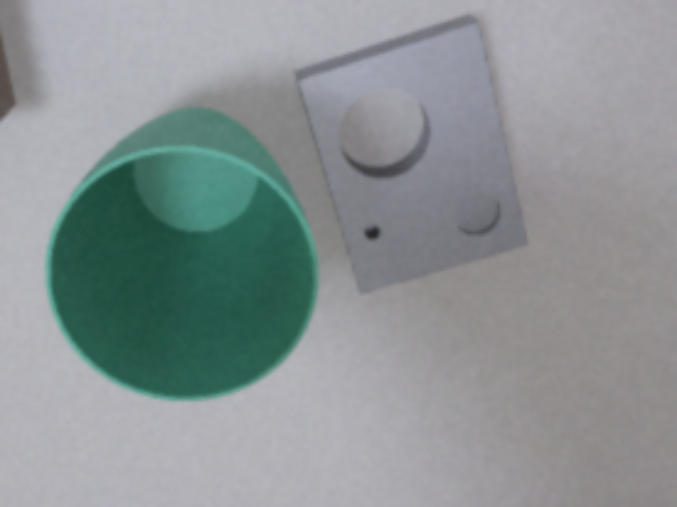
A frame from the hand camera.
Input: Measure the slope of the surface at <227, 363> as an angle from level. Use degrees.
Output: 86°
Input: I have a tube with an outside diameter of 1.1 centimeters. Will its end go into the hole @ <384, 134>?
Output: yep
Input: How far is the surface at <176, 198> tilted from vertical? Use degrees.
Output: 90°
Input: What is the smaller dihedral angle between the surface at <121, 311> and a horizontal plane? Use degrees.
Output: 84°
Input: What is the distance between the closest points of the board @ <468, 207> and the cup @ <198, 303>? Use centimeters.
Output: 1.4 centimeters
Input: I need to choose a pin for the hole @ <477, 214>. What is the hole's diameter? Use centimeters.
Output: 1.3 centimeters
